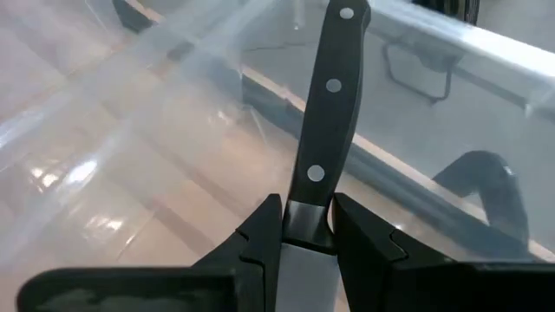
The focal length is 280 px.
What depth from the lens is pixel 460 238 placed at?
0.249m

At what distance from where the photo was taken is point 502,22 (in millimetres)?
1638

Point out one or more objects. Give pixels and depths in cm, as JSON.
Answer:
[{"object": "riveted handle", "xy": [334, 82], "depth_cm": 11.4}, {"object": "black handle", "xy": [305, 227], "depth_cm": 10.1}, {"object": "black-handled knife", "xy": [329, 103], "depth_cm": 11.2}]

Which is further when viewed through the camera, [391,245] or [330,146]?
[330,146]

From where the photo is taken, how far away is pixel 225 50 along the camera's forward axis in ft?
1.146

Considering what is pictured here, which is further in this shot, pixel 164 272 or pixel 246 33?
pixel 246 33

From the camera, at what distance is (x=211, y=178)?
27.0 centimetres

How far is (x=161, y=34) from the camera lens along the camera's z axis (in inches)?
14.12

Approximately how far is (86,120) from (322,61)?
287 millimetres

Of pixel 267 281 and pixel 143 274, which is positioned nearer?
pixel 143 274

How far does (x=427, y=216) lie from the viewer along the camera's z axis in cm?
25.7

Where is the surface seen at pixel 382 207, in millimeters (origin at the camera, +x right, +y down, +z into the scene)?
(94, 48, 262)

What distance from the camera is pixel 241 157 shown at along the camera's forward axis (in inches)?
11.08

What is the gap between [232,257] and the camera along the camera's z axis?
0.197ft

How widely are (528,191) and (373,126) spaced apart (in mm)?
163

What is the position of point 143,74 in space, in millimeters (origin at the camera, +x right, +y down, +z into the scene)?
(-163, -95, 327)

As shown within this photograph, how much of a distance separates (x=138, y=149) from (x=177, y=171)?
1.93 inches

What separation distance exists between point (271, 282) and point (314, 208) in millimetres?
37
